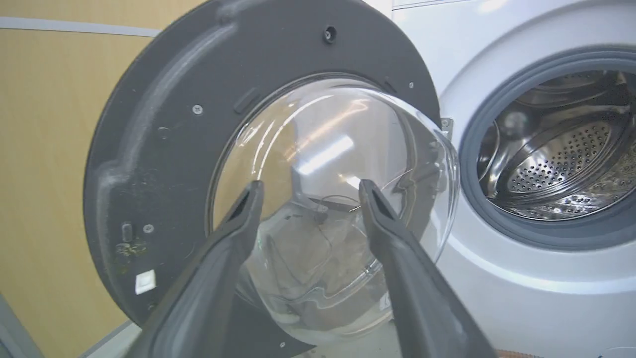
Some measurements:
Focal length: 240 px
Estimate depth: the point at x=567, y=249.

Somewhere near 41.2 cm.

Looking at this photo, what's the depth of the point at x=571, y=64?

Looks like 33.1 cm.

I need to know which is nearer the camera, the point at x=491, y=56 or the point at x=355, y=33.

Closer: the point at x=355, y=33

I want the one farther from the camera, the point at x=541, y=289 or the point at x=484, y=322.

The point at x=484, y=322, I'd say.

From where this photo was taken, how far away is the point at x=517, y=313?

The point at x=517, y=313 sits about 47.4 cm away.

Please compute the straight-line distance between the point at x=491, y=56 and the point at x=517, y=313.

About 50.4 cm.

